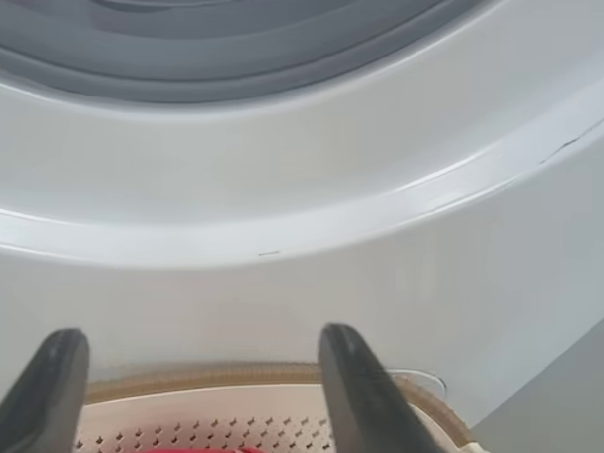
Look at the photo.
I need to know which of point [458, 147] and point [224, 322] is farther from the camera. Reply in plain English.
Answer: Point [224, 322], by depth.
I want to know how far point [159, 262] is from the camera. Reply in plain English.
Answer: I'd estimate 28.3 centimetres.
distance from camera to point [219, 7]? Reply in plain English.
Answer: The depth is 25.3 centimetres.
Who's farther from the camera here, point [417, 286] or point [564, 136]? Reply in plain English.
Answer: The more distant is point [417, 286].
